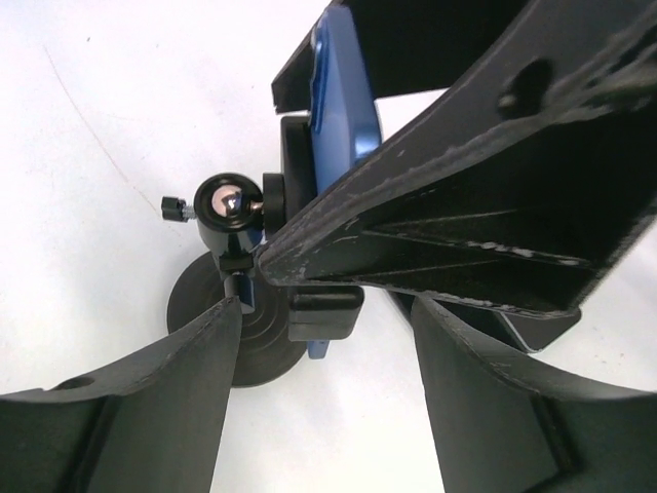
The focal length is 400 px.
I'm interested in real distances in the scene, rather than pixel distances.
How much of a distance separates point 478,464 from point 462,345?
25 mm

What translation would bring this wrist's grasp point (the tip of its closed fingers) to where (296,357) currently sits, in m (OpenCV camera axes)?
(-0.024, 0.061, 0.144)

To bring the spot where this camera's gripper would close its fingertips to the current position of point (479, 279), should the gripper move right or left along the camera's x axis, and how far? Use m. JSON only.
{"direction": "right", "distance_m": 0.041}

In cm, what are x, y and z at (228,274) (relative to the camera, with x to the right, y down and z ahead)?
(-4.4, 1.1, 17.0)

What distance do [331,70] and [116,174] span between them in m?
0.30

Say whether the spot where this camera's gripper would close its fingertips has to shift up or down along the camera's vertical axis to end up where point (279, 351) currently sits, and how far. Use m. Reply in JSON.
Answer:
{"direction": "down", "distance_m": 0.056}

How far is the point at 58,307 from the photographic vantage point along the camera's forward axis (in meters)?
0.29

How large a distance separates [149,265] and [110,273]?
0.03 meters

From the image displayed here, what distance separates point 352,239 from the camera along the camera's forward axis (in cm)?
9.6

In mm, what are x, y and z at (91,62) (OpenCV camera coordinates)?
(-236, -184, 390)

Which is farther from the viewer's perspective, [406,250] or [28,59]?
[28,59]

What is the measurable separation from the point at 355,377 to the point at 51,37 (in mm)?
436

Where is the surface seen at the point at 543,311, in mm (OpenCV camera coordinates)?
(53, 15, 99)

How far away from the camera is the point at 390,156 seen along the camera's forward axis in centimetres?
7.7

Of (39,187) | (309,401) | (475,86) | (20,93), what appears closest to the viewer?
(475,86)

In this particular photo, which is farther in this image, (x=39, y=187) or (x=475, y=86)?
(x=39, y=187)

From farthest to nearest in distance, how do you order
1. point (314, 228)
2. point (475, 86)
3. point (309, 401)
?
point (309, 401)
point (314, 228)
point (475, 86)

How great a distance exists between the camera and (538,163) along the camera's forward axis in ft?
0.26

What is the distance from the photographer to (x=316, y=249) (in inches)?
3.88

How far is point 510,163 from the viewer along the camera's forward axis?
0.256 feet

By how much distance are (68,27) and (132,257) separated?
0.27m

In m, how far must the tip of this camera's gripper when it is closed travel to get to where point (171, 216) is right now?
0.07

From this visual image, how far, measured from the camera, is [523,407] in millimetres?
63

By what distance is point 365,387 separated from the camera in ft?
0.98

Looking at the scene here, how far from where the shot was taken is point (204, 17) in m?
0.44

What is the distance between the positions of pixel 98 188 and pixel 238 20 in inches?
9.81

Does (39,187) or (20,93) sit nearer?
(39,187)
